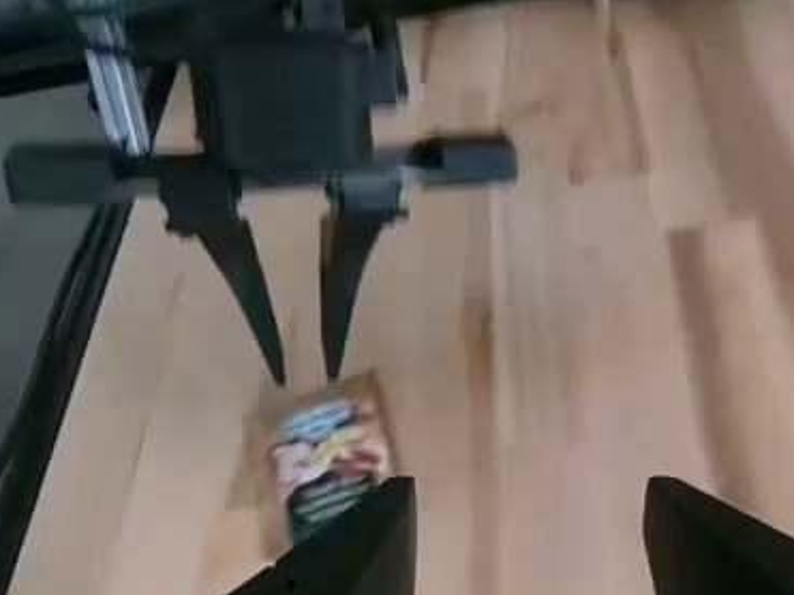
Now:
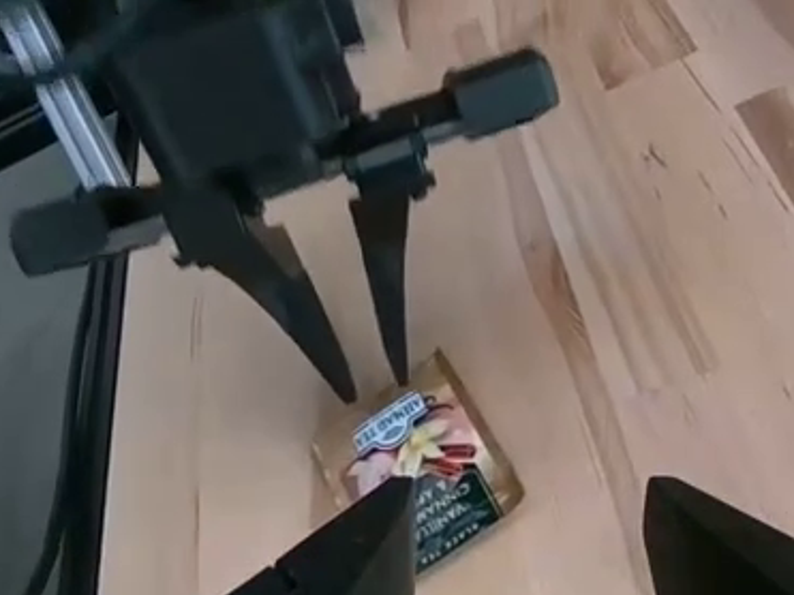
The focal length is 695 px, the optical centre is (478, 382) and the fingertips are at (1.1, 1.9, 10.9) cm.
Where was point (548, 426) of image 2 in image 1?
[442, 454]
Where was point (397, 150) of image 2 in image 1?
[376, 178]
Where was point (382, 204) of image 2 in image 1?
[354, 222]
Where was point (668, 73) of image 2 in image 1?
[623, 186]
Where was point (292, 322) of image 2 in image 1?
[249, 303]
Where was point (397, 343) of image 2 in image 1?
[335, 349]
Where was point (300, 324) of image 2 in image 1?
[255, 307]
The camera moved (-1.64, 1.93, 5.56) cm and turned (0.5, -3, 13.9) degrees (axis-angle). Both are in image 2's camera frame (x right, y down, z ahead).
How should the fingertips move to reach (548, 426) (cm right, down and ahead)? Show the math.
In image 1: (442, 454)
Lens distortion: small
With the camera's turn undone = (442, 454) rotated by (-0.5, 3, -13.9) degrees = (497, 462)
Parallax in x = 497 − 548 = -51 px
Pixels from centre = 497 − 478 = 19 px
Depth = (focal length × move right − pixels from centre × move ahead) ÷ parallax = (695 × (-1.64) − 19 × 5.56) ÷ (-51) = (-1139.8 − 105.64) ÷ (-51) = -1245.44 ÷ (-51) = 24.4 cm
Right of the camera = (x − centre x) × depth ÷ focal length = (548 − 478) × 24.4 ÷ 695 = 2.5 cm
Down from the camera = (y − centre y) × depth ÷ focal length = (426 − 382) × 24.4 ÷ 695 = 1.5 cm
From the fingertips = (right, down, depth) − fingertips = (2.5, 1.5, 24.4) − (1.1, 1.9, 10.9) = (1.4, -0.4, 13.5) cm
Between the fingers? no
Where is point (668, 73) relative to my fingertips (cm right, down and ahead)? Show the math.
In image 1: (623, 186)
Lens distortion: small
With the camera's turn undone = (623, 186) rotated by (-0.5, 3, -13.9) degrees = (609, 157)
Parallax in y = 157 − 73 = 84 px
Pixels from centre = 157 − 382 = -225 px
Depth = (focal length × move down − pixels from centre × move ahead) ÷ parallax = (695 × 1.93 − (-225) × 5.56) ÷ 84 = (1341.35 − (-1251)) ÷ 84 = 2592.35 ÷ 84 = 30.9 cm
Right of the camera = (x − centre x) × depth ÷ focal length = (668 − 478) × 30.9 ÷ 695 = 8.4 cm
Down from the camera = (y − centre y) × depth ÷ focal length = (73 − 382) × 30.9 ÷ 695 = -13.7 cm
From the fingertips = (right, down, depth) − fingertips = (8.4, -13.7, 30.9) − (1.1, 1.9, 10.9) = (7.3, -15.6, 20.0) cm
Between the fingers? no
